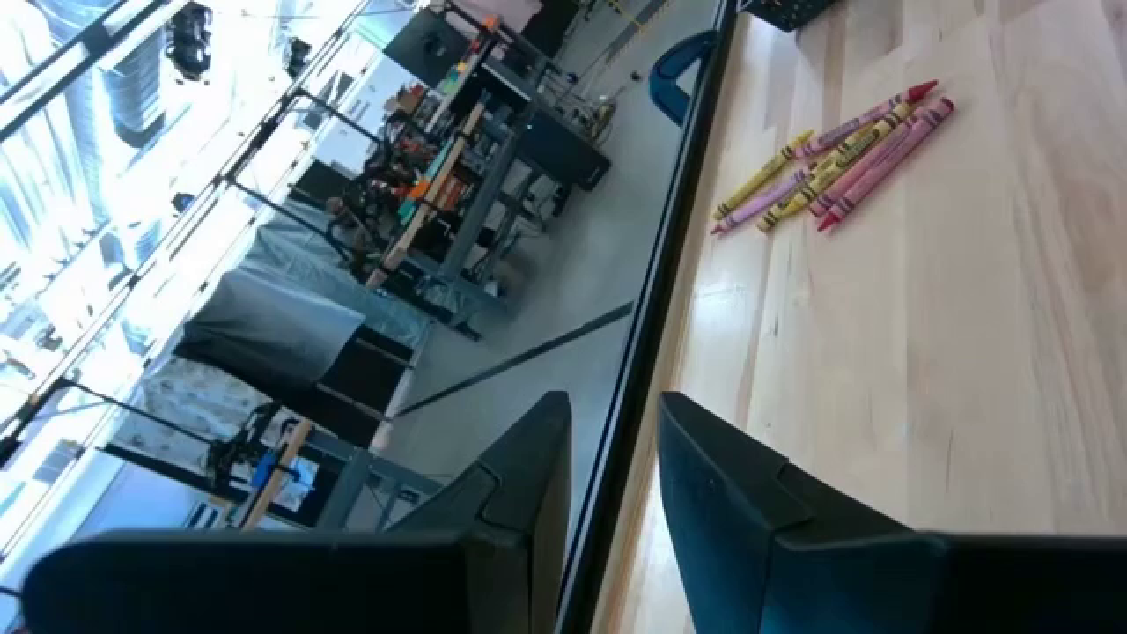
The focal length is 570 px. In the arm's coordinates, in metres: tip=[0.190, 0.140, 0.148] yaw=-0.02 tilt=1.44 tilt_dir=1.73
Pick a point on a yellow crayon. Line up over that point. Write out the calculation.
Yellow crayon: at (863, 140)
Spot straight below the gripper: below the image
Offset right in the image ≈ 0.087 m
Offset up in the image ≈ 0.270 m
Image right, in the arm's axes = (cos(yaw), sin(yaw)) = (cos(-0.02), sin(-0.02)) = (1.000, -0.020)
Image up, in the arm's axes = (-sin(yaw), cos(yaw)) = (0.020, 1.000)
Move = offset right × image right + offset up × image up = 0.087 × (1.000, -0.020) + 0.270 × (0.020, 1.000) = (0.092, 0.268) m
Target = tip + move = (0.190, 0.140) + (0.092, 0.268) = (0.282, 0.408) m
Distance to move = √(0.092² + 0.268²) = 0.283 m
Lined up before the move (within 0.02 m)? 0.283 ≥ 0.02, so no
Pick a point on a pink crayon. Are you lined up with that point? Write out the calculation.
Pink crayon: at (772, 194)
Spot straight below the gripper: below the image
Offset right in the image ≈ 0.026 m
Offset up in the image ≈ 0.308 m
Image right, in the arm's axes = (cos(yaw), sin(yaw)) = (cos(-0.02), sin(-0.02)) = (1.000, -0.020)
Image up, in the arm's axes = (-sin(yaw), cos(yaw)) = (0.020, 1.000)
Move = offset right × image right + offset up × image up = 0.026 × (1.000, -0.020) + 0.308 × (0.020, 1.000) = (0.032, 0.307) m
Target = tip + move = (0.190, 0.140) + (0.032, 0.307) = (0.222, 0.447) m
Distance to move = √(0.032² + 0.307²) = 0.309 m
Lined up (within 0.02 m)? 0.309 ≥ 0.02, so no
